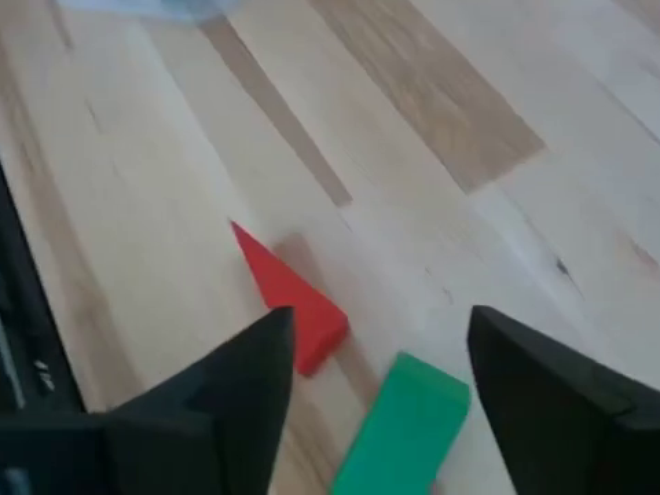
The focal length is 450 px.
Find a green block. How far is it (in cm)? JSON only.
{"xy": [409, 432], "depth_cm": 14.9}
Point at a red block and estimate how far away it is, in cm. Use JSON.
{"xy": [286, 290], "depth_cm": 15.4}
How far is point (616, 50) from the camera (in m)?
0.224
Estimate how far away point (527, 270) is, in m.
0.185
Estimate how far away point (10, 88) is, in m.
0.235
